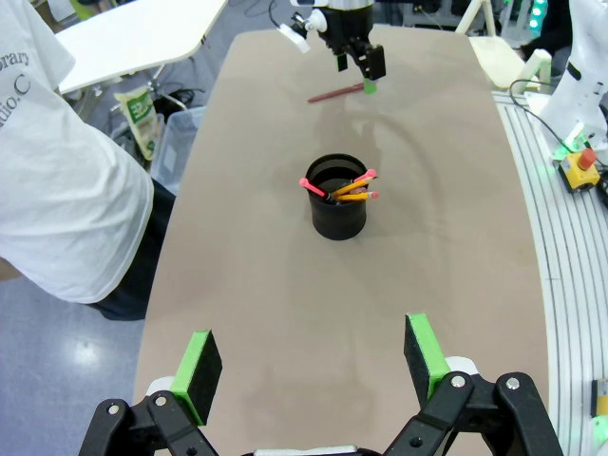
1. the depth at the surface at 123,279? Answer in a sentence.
I'd estimate 664 millimetres.
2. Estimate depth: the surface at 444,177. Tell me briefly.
534 millimetres, roughly.
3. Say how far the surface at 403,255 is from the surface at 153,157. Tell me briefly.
About 1646 millimetres, straight-line.
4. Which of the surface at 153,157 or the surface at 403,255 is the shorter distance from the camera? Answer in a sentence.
The surface at 403,255 is in front.
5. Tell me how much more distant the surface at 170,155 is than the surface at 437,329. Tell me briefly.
About 1334 millimetres further away.
